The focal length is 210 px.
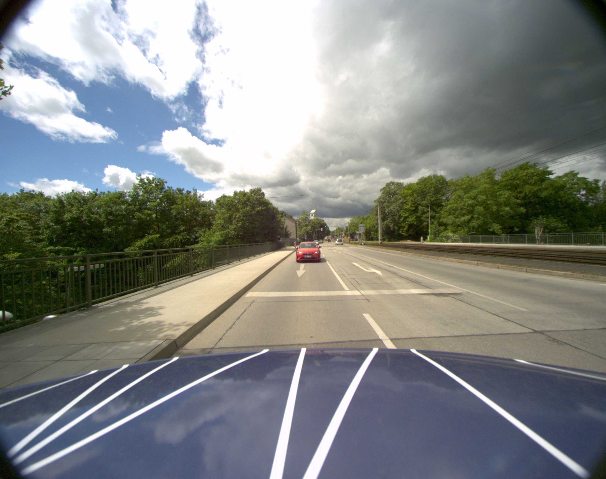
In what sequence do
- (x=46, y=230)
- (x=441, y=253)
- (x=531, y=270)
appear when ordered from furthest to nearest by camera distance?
(x=46, y=230) → (x=441, y=253) → (x=531, y=270)

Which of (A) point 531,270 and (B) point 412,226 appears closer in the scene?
(A) point 531,270

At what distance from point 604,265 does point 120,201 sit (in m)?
44.1

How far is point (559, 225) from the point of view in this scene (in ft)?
111

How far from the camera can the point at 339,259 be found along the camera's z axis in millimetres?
17735

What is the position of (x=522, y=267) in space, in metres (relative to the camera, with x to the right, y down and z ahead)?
(9.70, 1.12, 9.45)

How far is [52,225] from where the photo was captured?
26.6 metres

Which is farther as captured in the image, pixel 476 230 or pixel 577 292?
pixel 476 230

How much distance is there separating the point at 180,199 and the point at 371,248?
30946 millimetres

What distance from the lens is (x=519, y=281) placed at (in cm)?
763

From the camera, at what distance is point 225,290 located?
6800mm

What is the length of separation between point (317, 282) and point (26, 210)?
41.0m

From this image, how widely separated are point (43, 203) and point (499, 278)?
161ft

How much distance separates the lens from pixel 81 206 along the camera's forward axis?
28.4 meters

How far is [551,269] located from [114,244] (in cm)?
4054

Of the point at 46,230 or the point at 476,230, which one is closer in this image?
the point at 46,230

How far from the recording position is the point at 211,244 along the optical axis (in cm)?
2579

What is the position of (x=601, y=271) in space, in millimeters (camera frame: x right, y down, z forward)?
(10928, 1098, 7820)

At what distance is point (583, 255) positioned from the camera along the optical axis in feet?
43.9

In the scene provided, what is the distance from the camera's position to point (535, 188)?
3454cm

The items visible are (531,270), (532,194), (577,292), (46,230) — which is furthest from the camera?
(532,194)

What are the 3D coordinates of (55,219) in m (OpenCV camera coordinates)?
(-31.84, -2.90, 27.26)

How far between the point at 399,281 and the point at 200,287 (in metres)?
7.33
